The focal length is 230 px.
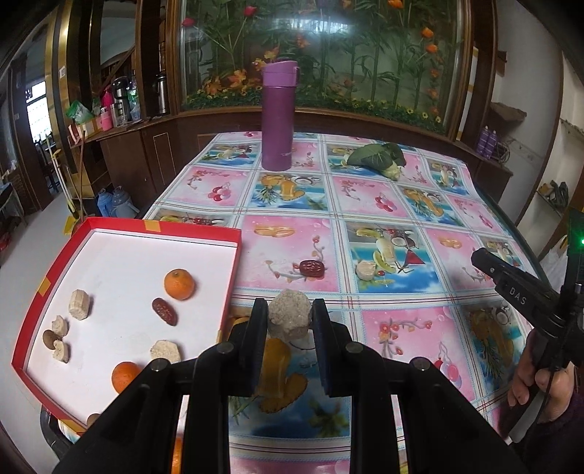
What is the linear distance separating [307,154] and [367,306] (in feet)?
1.323

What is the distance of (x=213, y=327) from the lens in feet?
0.646

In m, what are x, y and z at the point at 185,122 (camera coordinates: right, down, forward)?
(-0.656, -0.782, 1.148)

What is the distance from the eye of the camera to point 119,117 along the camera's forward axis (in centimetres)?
107.4

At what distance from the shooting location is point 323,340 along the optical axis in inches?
3.38

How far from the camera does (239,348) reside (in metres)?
0.081

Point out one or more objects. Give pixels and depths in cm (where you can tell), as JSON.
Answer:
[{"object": "wrinkled red date", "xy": [164, 311], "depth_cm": 18.5}, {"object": "red cardboard box", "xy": [230, 272]}]

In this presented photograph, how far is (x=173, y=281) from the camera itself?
19.7cm

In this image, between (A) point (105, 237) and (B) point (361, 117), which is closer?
(A) point (105, 237)

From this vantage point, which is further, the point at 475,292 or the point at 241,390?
the point at 475,292

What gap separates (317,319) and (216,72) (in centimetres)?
147.7

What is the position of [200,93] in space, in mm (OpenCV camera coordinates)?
(-557, -961, 1087)

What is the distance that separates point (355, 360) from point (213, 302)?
0.177m

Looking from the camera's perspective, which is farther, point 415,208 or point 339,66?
point 339,66

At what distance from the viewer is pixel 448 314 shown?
0.709ft

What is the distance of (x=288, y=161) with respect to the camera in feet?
1.435

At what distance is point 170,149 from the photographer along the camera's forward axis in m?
1.234

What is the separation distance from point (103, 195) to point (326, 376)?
178.1 centimetres
